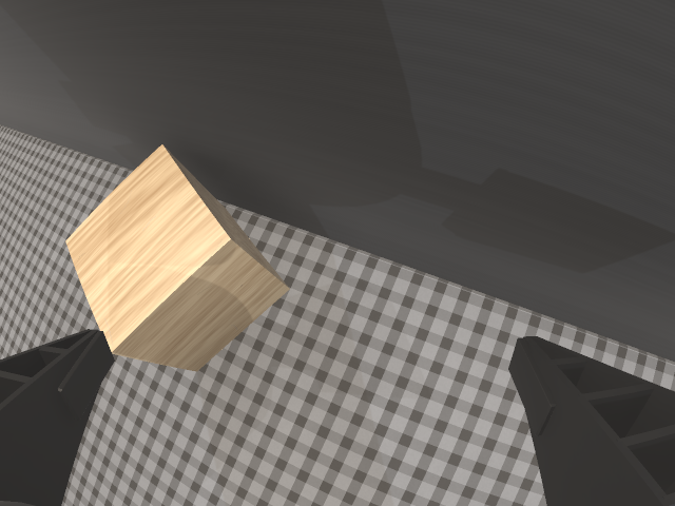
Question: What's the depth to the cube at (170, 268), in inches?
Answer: roughly 4.6 in

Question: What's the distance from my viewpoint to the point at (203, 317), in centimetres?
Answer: roughly 13.5 cm

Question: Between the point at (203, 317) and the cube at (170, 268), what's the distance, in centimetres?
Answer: roughly 2.5 cm

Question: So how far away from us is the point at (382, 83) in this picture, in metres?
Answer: roughly 0.066 m

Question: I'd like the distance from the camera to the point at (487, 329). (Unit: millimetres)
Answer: roughly 142 mm

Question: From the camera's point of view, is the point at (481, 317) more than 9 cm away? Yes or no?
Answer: yes

